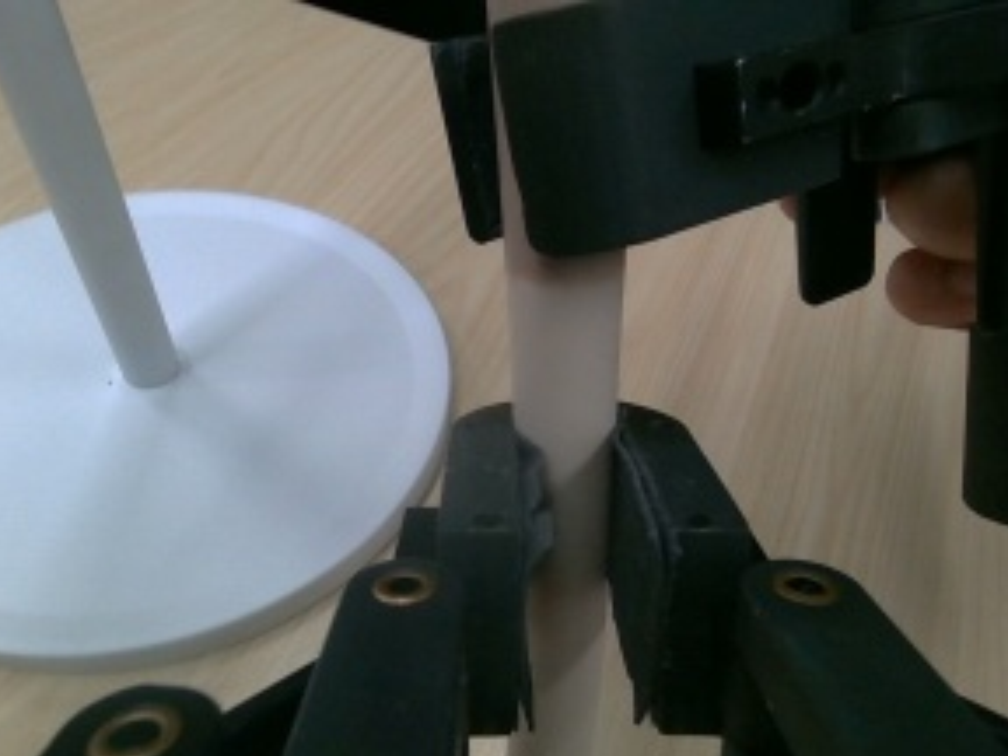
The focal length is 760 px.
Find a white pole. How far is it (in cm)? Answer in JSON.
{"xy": [138, 327], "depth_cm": 23.7}
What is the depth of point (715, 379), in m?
0.301
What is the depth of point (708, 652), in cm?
7.7
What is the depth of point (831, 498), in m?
0.269
